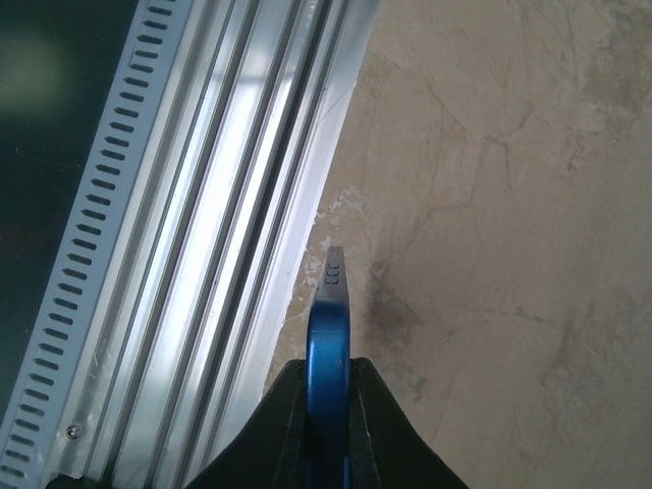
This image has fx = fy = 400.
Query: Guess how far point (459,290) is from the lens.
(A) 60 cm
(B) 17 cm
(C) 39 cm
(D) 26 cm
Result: (D) 26 cm
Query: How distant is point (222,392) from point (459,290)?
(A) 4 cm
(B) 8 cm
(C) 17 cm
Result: (C) 17 cm
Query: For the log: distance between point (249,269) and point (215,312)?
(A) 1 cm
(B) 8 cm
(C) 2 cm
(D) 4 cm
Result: (D) 4 cm
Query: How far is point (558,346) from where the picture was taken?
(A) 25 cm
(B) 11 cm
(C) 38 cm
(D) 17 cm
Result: (A) 25 cm
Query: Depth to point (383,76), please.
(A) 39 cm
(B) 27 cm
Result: (B) 27 cm
